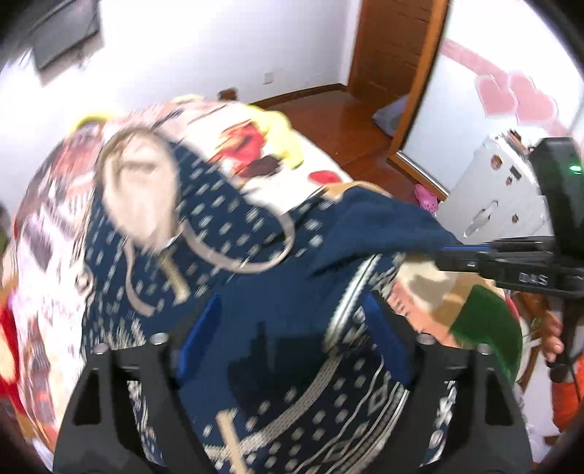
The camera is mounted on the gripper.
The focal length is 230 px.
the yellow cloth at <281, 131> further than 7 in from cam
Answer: yes
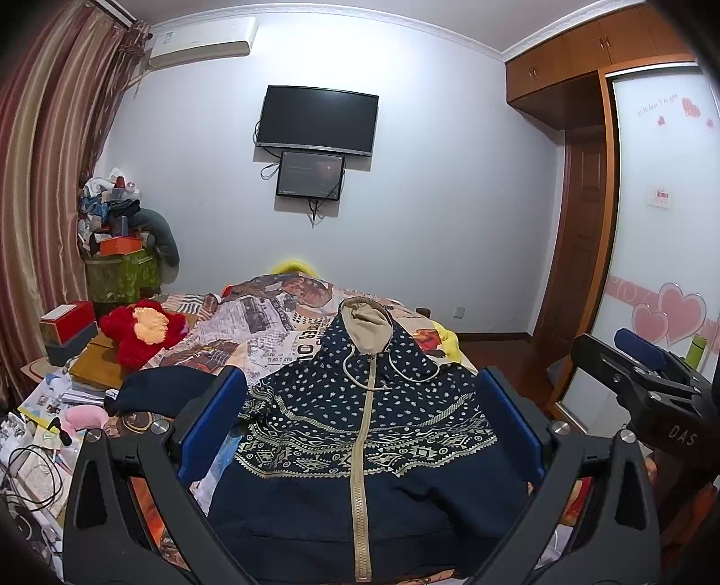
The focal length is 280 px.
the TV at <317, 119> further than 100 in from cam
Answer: no
